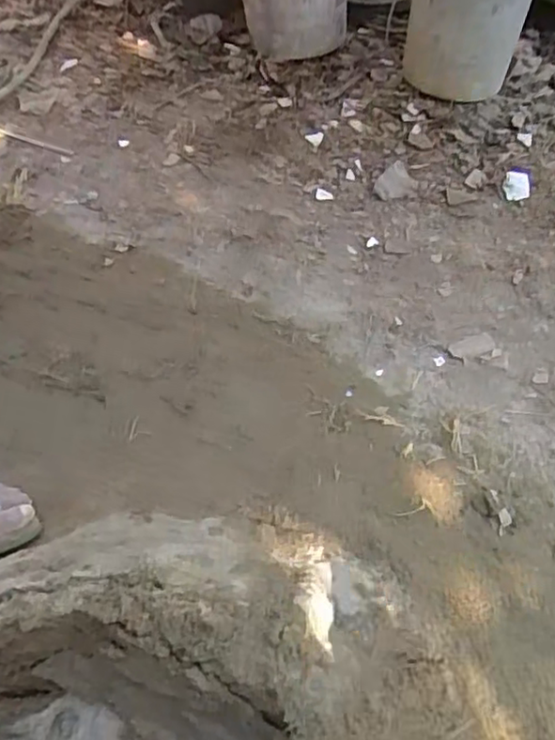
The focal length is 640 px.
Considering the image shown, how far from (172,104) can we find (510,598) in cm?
145.1

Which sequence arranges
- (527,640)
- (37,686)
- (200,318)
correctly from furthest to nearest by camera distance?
(200,318), (527,640), (37,686)

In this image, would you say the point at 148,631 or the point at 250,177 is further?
the point at 250,177

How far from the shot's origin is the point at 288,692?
1.851ft

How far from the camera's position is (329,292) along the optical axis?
1219mm

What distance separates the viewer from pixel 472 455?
0.995 metres

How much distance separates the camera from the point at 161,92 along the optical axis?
1.752 meters

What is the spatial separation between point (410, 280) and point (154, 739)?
0.901 metres

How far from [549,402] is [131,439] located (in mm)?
692

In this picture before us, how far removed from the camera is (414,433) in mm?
1025

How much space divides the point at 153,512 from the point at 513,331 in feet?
2.318

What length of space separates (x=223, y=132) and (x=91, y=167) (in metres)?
0.329

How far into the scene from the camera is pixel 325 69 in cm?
173.7

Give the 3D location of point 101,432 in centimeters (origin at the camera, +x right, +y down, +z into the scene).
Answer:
(-27.3, 9.7, 102.7)

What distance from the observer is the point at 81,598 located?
2.024 feet

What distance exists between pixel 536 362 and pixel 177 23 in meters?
1.563

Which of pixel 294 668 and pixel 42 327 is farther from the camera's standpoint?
pixel 42 327

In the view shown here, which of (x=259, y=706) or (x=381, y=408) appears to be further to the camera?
(x=381, y=408)

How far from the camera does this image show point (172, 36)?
1959 millimetres

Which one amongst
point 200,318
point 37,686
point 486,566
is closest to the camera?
point 37,686

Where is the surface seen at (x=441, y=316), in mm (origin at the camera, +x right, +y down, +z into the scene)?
(307, -99, 1177)

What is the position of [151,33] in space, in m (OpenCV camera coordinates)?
(-0.392, -1.057, 2.010)

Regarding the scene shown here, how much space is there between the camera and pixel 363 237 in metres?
1.358
